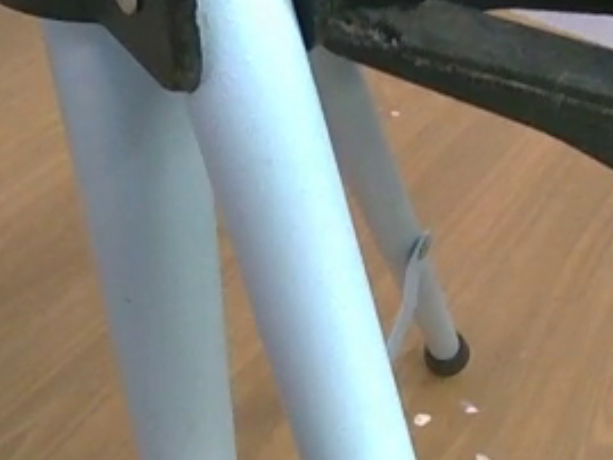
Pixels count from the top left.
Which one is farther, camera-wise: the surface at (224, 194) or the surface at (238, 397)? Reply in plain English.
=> Between the surface at (224, 194) and the surface at (238, 397), the greater distance from the camera belongs to the surface at (238, 397).
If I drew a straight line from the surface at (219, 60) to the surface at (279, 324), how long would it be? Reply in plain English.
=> The distance of the surface at (219, 60) from the surface at (279, 324) is about 1.1 inches.
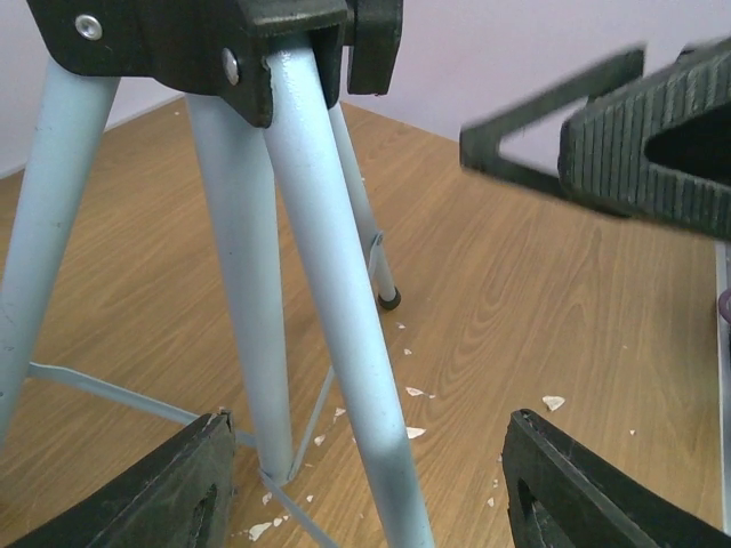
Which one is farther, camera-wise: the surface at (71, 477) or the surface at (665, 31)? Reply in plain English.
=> Between the surface at (71, 477) and the surface at (665, 31), the greater distance from the camera belongs to the surface at (665, 31).
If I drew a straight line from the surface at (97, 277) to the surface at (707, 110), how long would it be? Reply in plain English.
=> The distance of the surface at (97, 277) from the surface at (707, 110) is about 16.8 inches.
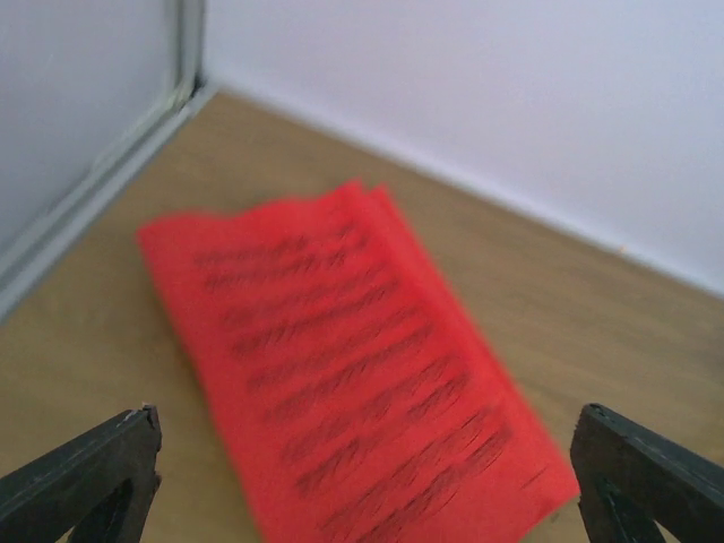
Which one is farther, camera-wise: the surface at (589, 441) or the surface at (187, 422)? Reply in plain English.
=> Between the surface at (589, 441) and the surface at (187, 422), the greater distance from the camera belongs to the surface at (187, 422).
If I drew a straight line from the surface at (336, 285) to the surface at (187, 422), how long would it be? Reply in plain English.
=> The distance of the surface at (336, 285) from the surface at (187, 422) is about 5.7 inches.
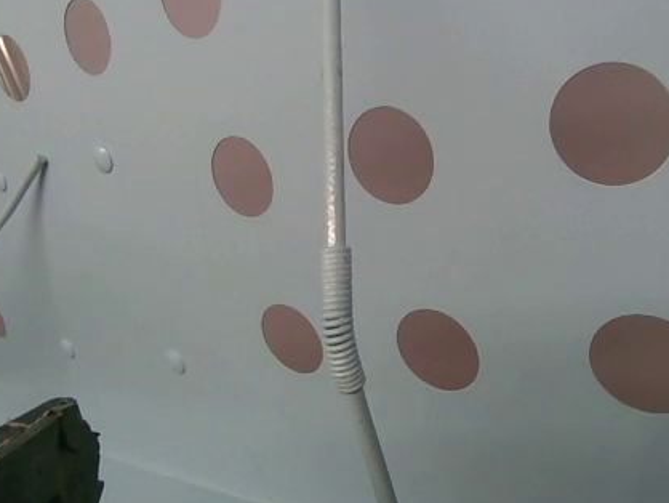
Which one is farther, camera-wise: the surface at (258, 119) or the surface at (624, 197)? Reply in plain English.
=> Between the surface at (258, 119) and the surface at (624, 197), the greater distance from the camera belongs to the surface at (258, 119).
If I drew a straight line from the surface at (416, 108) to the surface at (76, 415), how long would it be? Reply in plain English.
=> The distance of the surface at (416, 108) from the surface at (76, 415) is about 3.0 inches.
